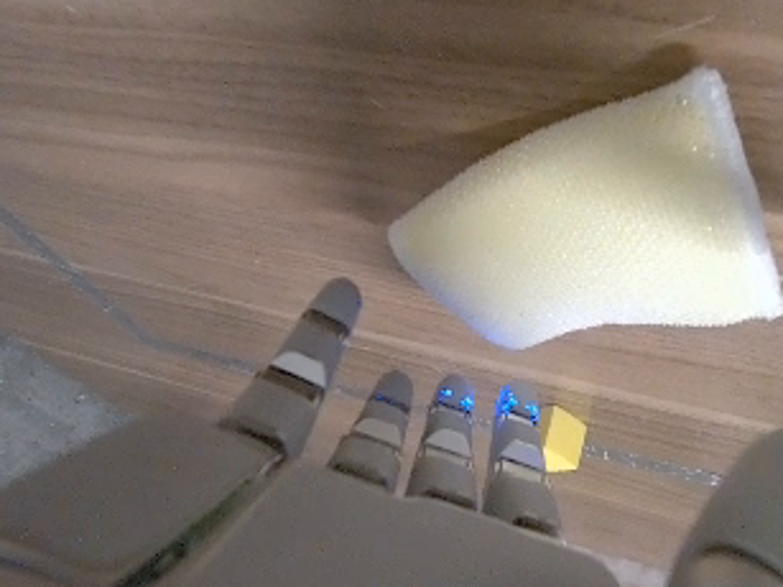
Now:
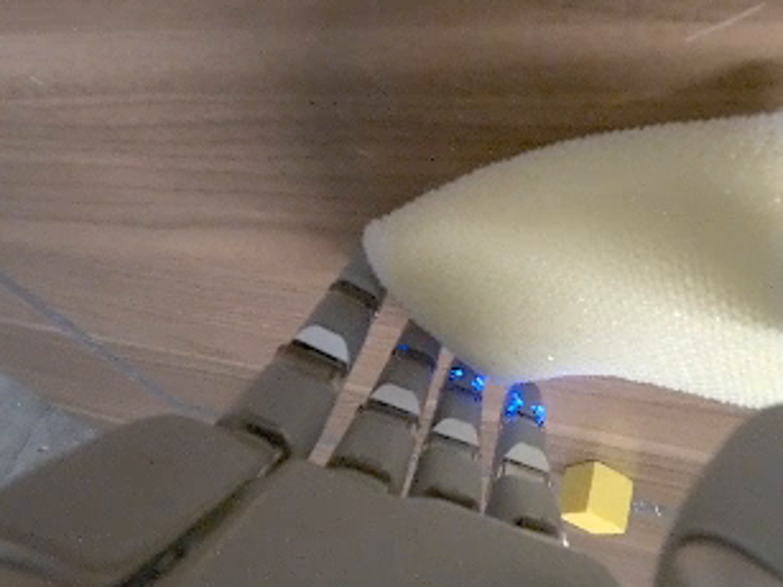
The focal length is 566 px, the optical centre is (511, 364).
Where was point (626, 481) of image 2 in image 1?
[580, 424]
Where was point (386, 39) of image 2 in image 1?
[411, 9]
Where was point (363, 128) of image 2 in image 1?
[380, 83]
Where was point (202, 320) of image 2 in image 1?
[193, 253]
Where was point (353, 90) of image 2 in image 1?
[376, 49]
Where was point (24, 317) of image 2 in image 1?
out of view
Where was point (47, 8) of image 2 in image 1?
out of view
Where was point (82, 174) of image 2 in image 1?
[99, 102]
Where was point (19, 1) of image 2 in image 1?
out of view
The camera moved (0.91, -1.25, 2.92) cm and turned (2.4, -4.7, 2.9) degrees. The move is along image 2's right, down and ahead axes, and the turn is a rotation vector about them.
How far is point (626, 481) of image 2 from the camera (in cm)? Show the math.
Match in image 1: (580, 424)
Lens distortion: small, but non-square pixels can throw off triangulation
Depth: about 28.8 cm
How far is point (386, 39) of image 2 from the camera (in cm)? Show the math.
Match in image 1: (411, 9)
Lens distortion: small, but non-square pixels can throw off triangulation
Depth: about 12.0 cm
